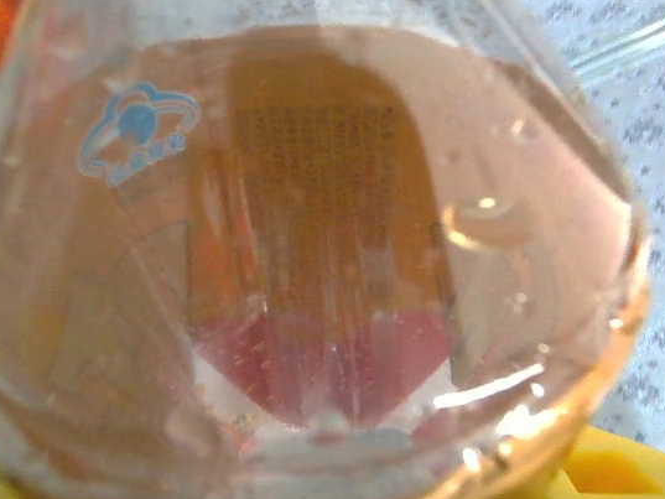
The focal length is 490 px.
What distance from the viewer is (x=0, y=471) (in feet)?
0.217

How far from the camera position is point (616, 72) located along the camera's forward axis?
2.381ft

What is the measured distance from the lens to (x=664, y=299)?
0.646 metres

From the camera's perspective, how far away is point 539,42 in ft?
2.208
